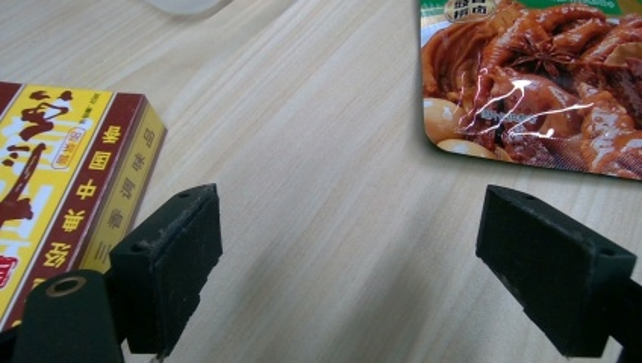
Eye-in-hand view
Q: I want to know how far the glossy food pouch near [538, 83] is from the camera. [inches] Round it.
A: Roughly 6 inches from the viewpoint.
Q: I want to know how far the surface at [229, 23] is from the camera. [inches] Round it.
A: Roughly 7 inches from the viewpoint.
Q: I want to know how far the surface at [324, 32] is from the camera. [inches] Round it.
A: Roughly 7 inches from the viewpoint.
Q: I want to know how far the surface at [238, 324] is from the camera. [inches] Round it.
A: Roughly 4 inches from the viewpoint.
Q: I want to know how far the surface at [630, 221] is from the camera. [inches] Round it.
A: Roughly 5 inches from the viewpoint.
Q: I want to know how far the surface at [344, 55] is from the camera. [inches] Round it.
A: Roughly 7 inches from the viewpoint.
